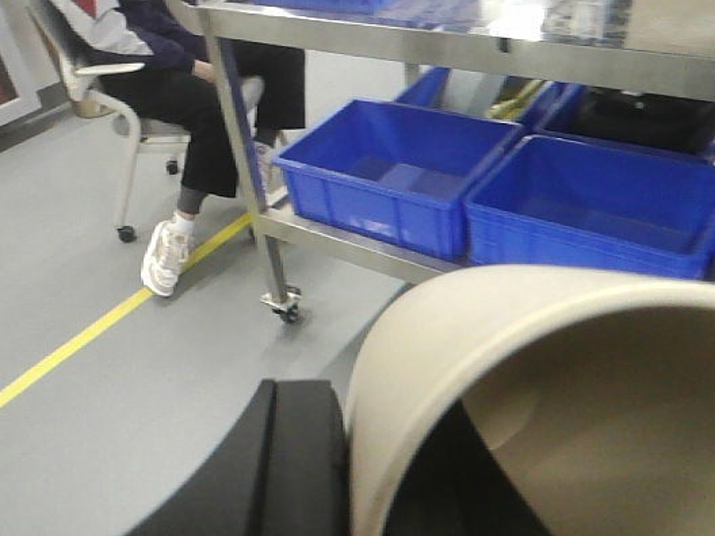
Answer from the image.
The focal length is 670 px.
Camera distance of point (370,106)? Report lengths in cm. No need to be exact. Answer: 166 cm
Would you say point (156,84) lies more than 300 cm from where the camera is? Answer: no
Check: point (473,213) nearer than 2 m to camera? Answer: yes
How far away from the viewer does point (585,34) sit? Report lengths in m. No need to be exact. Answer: 1.00 m
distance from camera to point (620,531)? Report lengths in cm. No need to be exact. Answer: 14 cm
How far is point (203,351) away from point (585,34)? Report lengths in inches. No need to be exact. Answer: 49 in
